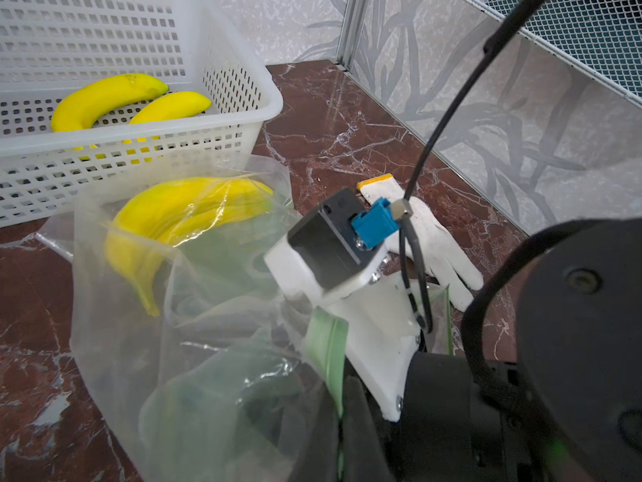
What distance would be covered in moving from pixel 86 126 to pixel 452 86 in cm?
57.9

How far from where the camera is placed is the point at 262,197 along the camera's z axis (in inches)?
11.54

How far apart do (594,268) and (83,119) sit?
1.453ft

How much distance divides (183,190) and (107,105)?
19.3cm

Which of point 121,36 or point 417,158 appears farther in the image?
point 417,158

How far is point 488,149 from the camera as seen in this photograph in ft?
1.644

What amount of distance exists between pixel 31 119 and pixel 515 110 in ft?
2.252

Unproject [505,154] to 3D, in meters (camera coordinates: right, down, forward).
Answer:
(0.349, -0.153, 0.481)

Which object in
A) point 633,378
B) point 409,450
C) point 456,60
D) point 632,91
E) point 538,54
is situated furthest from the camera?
point 456,60

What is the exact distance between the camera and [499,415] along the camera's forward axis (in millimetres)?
104

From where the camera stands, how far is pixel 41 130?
330mm

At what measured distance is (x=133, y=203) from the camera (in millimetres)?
243

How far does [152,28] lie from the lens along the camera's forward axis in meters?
0.377

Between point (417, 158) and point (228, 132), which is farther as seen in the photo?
point (417, 158)

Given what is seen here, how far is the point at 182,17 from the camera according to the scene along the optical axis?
1.264 ft

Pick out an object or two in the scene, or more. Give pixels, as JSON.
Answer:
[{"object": "bag", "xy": [125, 318]}]

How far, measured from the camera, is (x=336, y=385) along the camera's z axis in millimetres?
82

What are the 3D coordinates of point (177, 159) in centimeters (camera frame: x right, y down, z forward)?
(-14.1, -7.6, 27.9)
